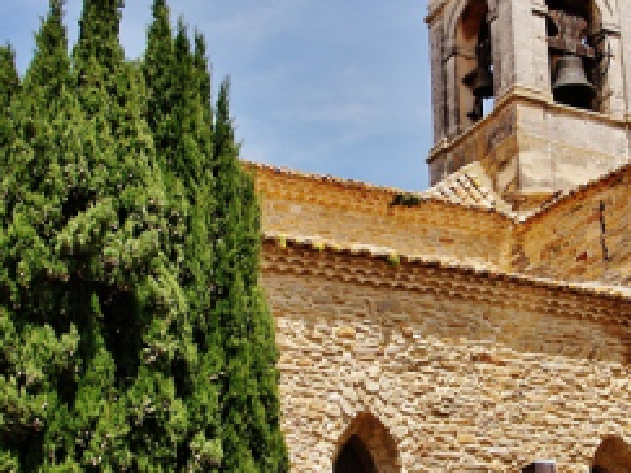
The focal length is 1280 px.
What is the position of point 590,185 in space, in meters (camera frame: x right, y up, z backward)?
(3.58, 0.66, -16.40)

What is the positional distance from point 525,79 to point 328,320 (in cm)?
1089

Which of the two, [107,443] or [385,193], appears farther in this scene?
[385,193]

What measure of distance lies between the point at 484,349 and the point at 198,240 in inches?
168

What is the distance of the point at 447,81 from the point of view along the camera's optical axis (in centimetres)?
2434

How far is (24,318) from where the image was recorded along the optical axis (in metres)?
8.89

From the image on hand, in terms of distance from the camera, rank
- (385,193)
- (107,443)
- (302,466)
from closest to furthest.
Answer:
(107,443) → (302,466) → (385,193)

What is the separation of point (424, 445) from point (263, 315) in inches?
124

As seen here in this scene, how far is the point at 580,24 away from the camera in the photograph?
23538 millimetres

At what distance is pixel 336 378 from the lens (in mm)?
12194

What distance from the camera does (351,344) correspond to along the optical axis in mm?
12371

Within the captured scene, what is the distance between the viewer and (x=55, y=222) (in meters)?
9.12

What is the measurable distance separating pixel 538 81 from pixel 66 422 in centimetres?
1519

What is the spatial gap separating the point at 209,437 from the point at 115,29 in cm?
336

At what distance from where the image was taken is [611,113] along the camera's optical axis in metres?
22.6

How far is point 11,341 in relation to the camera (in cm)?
870

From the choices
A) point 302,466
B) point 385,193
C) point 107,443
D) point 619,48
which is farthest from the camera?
point 619,48

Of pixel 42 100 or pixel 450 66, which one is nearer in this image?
pixel 42 100

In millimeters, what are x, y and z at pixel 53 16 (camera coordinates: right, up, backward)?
(-2005, 1692, -10126)

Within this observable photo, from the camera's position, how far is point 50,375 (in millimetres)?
8679

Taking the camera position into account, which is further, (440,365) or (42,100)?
(440,365)

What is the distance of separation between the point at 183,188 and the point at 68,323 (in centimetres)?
154

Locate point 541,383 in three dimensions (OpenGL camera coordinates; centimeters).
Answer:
(235, -152, -1316)
